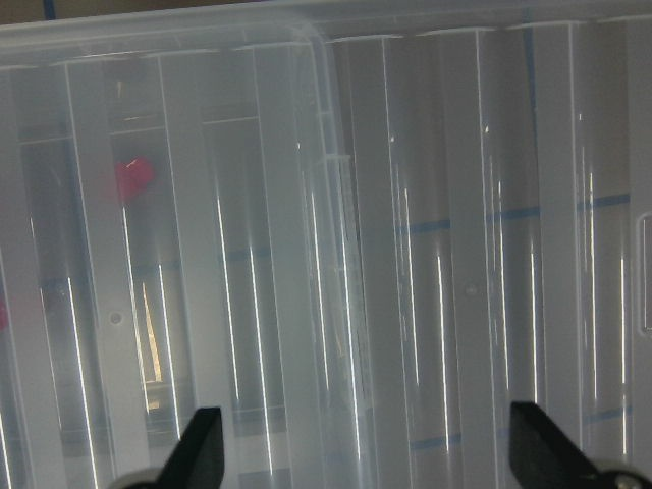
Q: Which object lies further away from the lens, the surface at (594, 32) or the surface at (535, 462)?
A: surface at (594, 32)
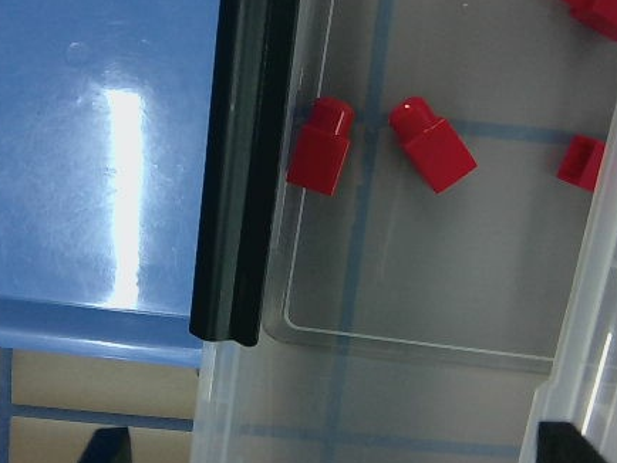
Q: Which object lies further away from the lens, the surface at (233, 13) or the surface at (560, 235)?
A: surface at (560, 235)
